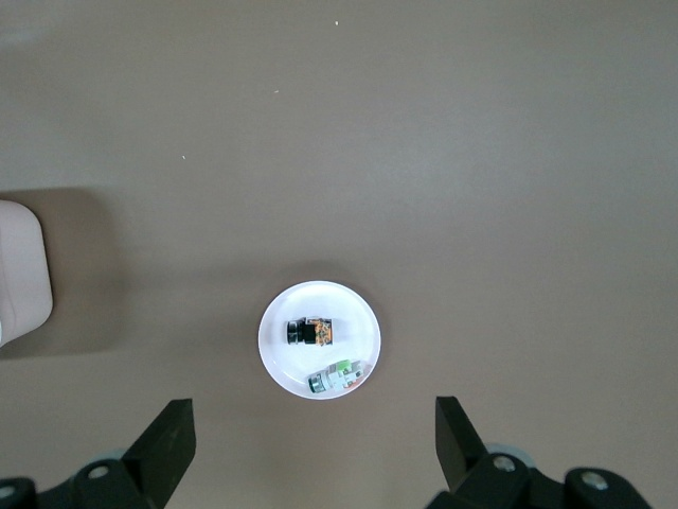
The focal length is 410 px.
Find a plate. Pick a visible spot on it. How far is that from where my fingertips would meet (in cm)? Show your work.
Where the fingertips would meet: at (314, 405), depth ~ 16.4 cm
Plate: at (290, 365), depth ~ 63.6 cm
Ahead = object depth - fingertip depth = 63.6 - 16.4 = 47.2 cm
Right of the fingertips ~ -6.8 cm
Down from the fingertips ~ 10.9 cm
Straight-line distance = sqrt(ahead**2 + right**2 + down**2) = sqrt(47.2**2 + (-6.8)**2 + 10.9**2) = 48.9 cm
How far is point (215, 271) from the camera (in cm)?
62.6
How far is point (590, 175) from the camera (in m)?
0.601
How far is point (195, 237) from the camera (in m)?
0.620
